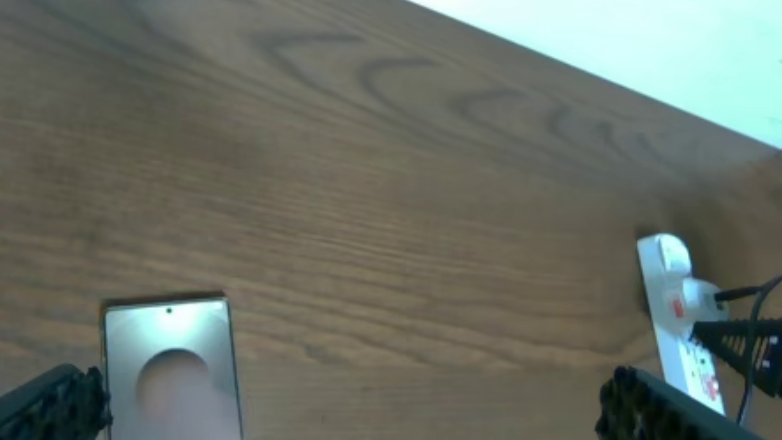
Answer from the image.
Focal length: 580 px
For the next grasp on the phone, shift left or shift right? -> Left
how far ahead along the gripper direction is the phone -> About 6.6in
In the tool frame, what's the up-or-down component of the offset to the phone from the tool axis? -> 7.9in down
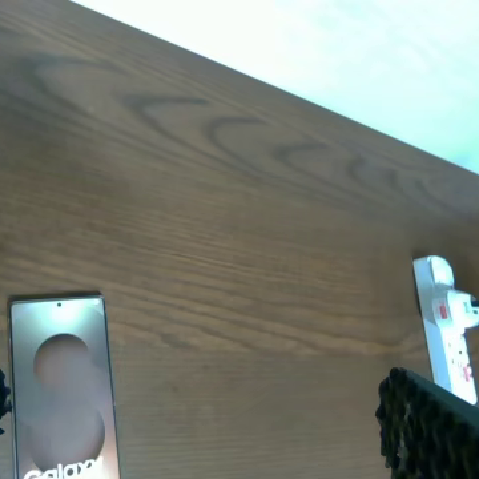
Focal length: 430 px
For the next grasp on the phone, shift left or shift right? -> Left
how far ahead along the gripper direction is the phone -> About 7.3in
